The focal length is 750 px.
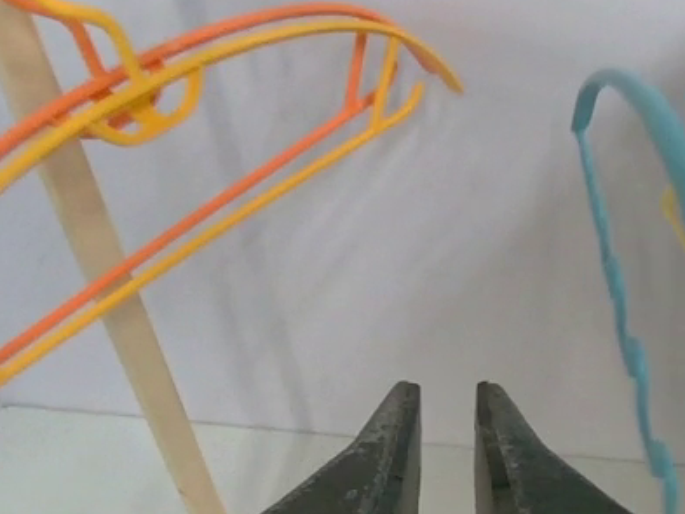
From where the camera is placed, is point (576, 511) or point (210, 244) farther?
point (210, 244)

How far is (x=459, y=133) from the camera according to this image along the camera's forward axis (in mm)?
573

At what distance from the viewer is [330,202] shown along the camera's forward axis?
0.644m

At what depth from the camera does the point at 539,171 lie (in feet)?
1.874

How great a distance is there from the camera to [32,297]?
817 millimetres

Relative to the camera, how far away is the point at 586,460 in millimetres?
722

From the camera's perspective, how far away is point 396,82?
56.5cm

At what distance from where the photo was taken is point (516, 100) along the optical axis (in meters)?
0.545

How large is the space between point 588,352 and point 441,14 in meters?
0.321

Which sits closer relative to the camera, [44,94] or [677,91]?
[44,94]

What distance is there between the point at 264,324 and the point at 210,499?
196 mm

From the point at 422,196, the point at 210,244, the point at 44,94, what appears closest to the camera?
the point at 44,94

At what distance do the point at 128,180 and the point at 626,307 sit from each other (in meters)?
0.446

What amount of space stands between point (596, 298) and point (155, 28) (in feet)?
1.340

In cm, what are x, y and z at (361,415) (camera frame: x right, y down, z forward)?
(2.2, 16.6, 78.5)

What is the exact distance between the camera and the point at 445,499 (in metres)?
0.716

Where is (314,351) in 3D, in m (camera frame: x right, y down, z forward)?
(-0.025, 0.093, 0.749)

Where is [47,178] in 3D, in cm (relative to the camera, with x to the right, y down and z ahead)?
(-15.5, -4.1, 43.4)

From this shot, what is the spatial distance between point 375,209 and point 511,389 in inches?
8.87

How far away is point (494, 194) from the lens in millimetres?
593

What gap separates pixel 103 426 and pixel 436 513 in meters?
0.406

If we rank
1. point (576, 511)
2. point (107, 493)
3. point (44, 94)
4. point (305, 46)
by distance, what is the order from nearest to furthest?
point (576, 511), point (44, 94), point (305, 46), point (107, 493)
